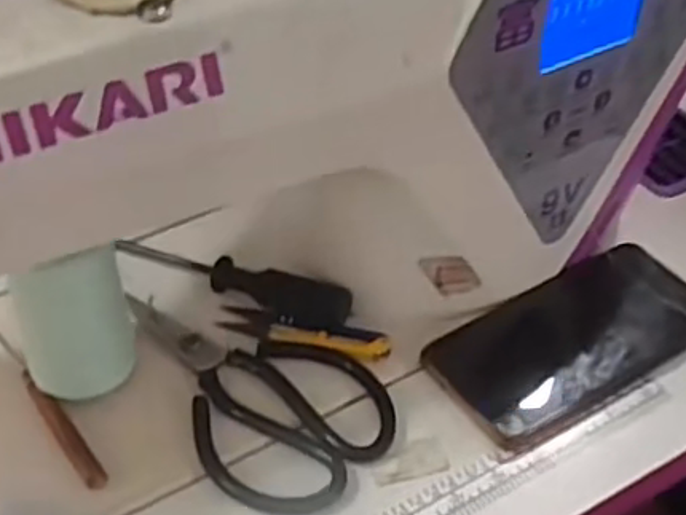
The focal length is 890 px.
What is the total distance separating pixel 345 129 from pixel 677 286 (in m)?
0.245

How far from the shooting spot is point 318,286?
0.510 meters

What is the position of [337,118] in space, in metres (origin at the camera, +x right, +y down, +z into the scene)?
(-0.003, -0.060, 0.398)

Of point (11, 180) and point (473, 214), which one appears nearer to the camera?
point (11, 180)

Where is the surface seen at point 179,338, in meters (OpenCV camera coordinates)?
(-0.092, 0.046, 0.495)

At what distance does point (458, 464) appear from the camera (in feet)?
1.498

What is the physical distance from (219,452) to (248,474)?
0.064ft

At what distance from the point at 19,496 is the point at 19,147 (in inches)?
7.48

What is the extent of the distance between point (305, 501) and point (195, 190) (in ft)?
0.538

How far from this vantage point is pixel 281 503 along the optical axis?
43.1 centimetres

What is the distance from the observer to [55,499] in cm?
41.8

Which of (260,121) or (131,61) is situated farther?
(260,121)

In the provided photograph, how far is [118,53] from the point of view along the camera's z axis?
0.330 meters

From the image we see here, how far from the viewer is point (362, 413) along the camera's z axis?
1.540 ft

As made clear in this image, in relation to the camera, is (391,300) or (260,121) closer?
(260,121)

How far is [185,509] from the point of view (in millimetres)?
426

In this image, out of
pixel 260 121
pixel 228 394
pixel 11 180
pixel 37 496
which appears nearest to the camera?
pixel 11 180

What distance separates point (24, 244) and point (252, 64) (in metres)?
0.118

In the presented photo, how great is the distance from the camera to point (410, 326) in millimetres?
504

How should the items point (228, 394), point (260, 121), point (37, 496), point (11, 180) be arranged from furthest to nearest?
point (228, 394), point (37, 496), point (260, 121), point (11, 180)

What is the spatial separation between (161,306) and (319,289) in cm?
9.7

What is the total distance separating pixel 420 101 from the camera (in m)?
0.408

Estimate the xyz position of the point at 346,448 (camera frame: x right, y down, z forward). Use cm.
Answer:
(0.2, 9.9, 45.5)
